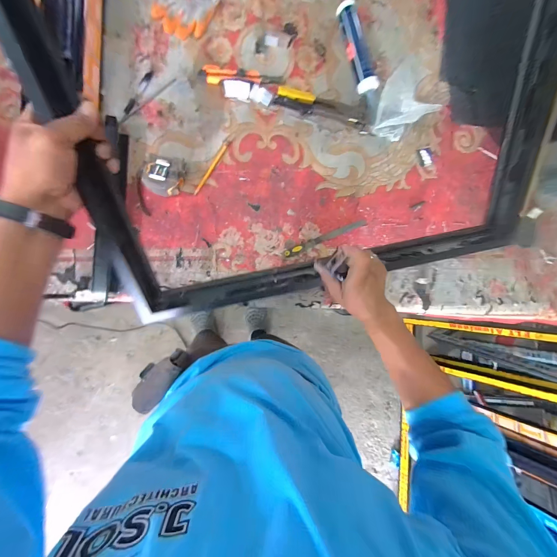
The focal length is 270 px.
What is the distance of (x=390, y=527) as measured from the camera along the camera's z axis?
198mm

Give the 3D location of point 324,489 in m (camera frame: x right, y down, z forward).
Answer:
(0.039, 0.175, 0.220)

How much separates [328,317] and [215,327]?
592mm

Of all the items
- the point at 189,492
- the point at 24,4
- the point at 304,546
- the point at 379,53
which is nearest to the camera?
the point at 304,546

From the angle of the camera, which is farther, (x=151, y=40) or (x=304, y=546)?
(x=151, y=40)

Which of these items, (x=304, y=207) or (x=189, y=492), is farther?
(x=304, y=207)

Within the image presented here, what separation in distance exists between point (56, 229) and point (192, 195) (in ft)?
1.139

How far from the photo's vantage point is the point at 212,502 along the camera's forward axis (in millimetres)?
202

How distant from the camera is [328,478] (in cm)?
23.6

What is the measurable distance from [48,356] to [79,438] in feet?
1.350

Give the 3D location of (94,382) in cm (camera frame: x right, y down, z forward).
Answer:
(-88.9, 50.4, 128.5)

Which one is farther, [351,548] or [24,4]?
[24,4]

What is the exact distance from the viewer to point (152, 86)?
629 mm

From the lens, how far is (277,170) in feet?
2.165

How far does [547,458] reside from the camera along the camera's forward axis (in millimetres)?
1064

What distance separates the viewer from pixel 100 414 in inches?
50.39

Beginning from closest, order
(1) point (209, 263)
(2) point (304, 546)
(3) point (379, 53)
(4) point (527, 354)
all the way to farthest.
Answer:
(2) point (304, 546)
(1) point (209, 263)
(3) point (379, 53)
(4) point (527, 354)

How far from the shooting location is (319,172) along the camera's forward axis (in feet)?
2.194

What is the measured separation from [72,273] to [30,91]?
0.407 metres

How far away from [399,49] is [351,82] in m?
0.195

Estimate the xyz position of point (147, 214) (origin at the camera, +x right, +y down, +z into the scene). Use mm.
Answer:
(-297, -144, 602)

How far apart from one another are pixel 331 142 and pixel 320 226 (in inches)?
8.67

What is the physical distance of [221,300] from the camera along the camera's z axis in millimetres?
452
